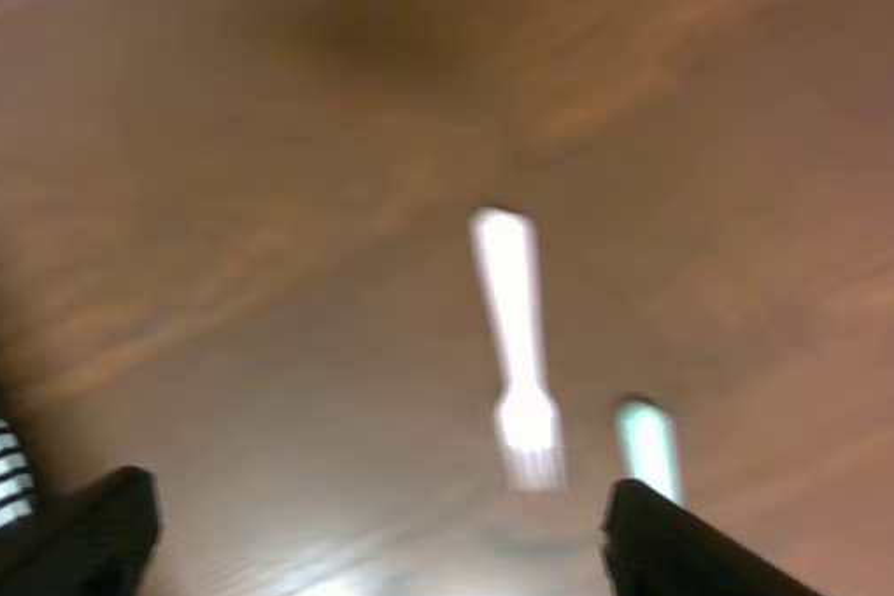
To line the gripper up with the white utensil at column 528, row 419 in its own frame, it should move 3.4 inches to the right and 4.9 inches down.
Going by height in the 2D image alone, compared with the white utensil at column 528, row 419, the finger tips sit lower.
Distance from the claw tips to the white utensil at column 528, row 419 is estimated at 9.9 inches.
